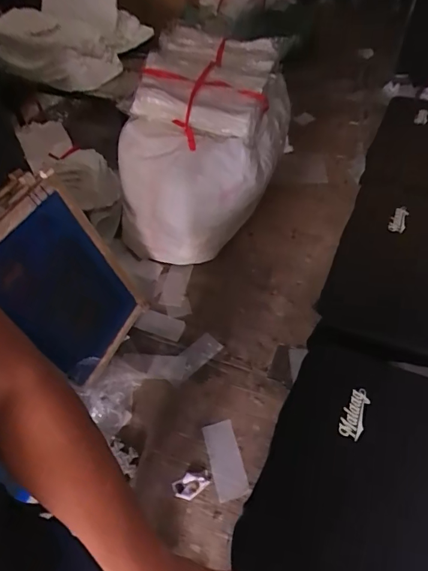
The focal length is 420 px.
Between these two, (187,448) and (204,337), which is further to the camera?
(204,337)

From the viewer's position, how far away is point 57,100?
2.401 m

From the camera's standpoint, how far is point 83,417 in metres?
0.410

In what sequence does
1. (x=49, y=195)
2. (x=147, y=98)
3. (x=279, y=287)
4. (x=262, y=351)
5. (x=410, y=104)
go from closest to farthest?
1. (x=410, y=104)
2. (x=49, y=195)
3. (x=147, y=98)
4. (x=262, y=351)
5. (x=279, y=287)

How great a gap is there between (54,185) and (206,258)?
2.370 ft

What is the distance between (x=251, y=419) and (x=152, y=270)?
0.759 metres

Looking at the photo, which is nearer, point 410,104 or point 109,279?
point 410,104

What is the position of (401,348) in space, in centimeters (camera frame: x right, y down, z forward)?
(32.2, 10.7, 71.6)

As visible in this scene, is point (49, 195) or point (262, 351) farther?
point (262, 351)

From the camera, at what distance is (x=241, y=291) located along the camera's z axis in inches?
68.43

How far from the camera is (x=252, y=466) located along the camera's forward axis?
1.415 metres

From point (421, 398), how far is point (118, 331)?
1130 millimetres

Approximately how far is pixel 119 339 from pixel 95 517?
49.21 inches

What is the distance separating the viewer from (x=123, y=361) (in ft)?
5.202

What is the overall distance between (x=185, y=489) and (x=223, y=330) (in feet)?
1.951

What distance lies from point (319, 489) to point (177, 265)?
1.338 metres

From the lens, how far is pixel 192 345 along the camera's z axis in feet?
5.378

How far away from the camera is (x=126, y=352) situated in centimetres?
159.4

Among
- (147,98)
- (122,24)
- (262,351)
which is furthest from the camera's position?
(122,24)

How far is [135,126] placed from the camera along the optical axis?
1486 millimetres

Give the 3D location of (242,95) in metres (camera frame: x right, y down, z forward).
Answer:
(0.100, -0.671, 1.474)

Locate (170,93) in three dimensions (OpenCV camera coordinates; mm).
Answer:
(-149, -659, 1434)

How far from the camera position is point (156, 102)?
1416 millimetres
